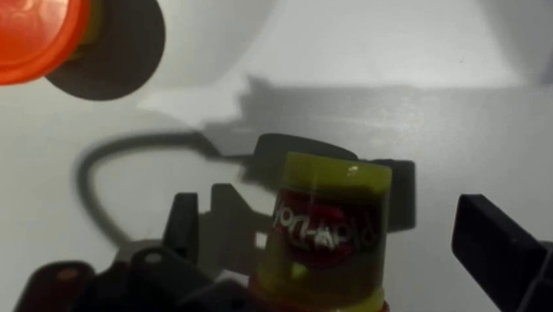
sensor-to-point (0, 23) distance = 0.126 m
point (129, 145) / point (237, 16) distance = 0.066 m
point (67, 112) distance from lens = 0.181 m
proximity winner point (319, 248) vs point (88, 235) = point (319, 248)
